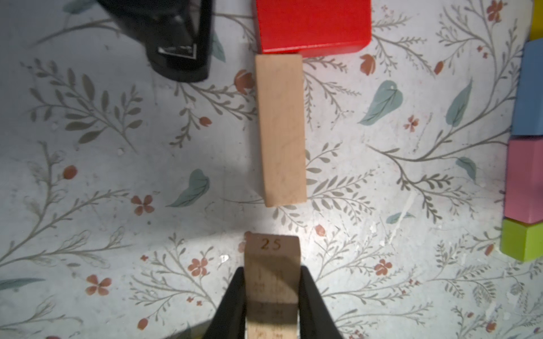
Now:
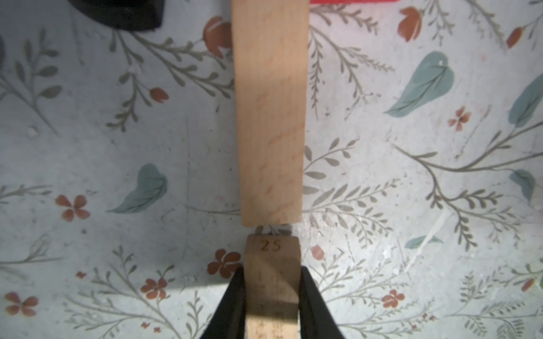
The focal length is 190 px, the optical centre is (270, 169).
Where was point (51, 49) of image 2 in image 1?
[138, 97]
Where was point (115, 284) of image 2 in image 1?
[169, 264]
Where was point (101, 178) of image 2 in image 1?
[163, 181]
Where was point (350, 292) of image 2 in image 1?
[348, 263]
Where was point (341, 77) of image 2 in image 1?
[326, 101]
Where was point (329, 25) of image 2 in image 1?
[315, 69]
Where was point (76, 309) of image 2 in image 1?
[138, 287]
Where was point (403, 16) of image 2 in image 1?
[362, 60]
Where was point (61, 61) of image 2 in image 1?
[143, 104]
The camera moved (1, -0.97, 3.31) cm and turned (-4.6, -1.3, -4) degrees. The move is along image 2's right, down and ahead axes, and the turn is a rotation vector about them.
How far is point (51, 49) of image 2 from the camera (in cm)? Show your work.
Same point in image 1: (138, 97)
Lens distortion: small, but non-square pixels can throw off triangulation
Depth by eye ~ 6.4 cm
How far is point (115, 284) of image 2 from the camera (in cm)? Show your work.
Same point in image 1: (169, 264)
Lens distortion: small, but non-square pixels can throw off triangulation
Depth by eye ~ 8.9 cm
